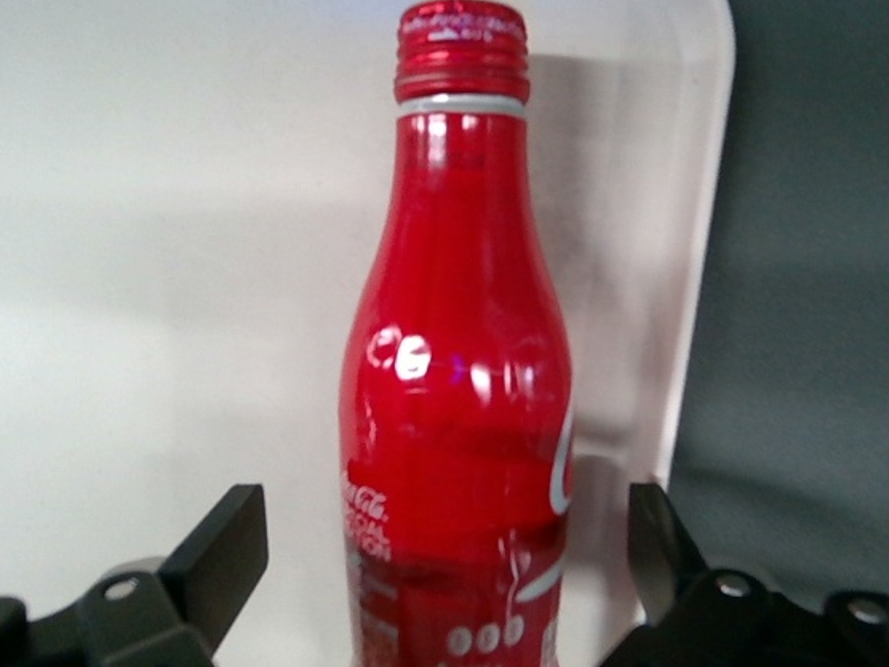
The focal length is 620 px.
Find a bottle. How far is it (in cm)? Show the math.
Location: (456, 383)
Endpoints: (352, 332), (563, 332)
Span in pixels = 563 - 352 = 211 px
Actual span ≈ 4.6 cm
Distance = focal length * actual span / span in pixels = 620 * 4.6 / 211 = 13.5 cm
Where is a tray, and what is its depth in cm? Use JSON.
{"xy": [178, 63], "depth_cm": 17.8}
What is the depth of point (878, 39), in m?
0.150
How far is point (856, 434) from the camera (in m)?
0.162
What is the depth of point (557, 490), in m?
0.134
